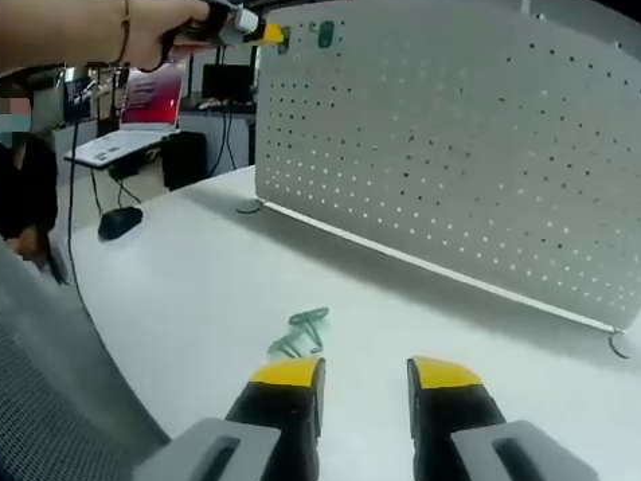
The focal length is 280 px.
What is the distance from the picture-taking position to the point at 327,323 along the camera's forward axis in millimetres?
303

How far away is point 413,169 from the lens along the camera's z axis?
1.159ft

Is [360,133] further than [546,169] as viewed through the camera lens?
Yes

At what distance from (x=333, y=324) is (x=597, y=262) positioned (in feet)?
1.16

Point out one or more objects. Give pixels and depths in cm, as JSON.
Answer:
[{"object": "white table", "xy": [184, 285], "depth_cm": 33.7}, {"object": "computer mouse", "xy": [120, 222], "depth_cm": 42.1}]

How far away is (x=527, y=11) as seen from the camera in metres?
1.12

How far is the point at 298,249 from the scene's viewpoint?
1.408 feet

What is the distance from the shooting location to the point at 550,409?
177 mm

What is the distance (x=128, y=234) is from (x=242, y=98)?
278.4 cm

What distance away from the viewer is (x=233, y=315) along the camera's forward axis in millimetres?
304

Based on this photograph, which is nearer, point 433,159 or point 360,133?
point 433,159

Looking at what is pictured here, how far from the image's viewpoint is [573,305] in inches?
10.91

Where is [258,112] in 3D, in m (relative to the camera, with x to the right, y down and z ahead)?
(-0.119, -0.231, 0.475)

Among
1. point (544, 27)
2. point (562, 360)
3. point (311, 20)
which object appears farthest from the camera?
point (311, 20)

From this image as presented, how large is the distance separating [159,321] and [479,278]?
1.371 ft

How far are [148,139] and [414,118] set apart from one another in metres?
0.64

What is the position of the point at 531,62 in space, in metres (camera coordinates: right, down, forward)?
(0.231, -0.202, 0.206)

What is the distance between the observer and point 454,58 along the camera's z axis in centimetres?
25.9
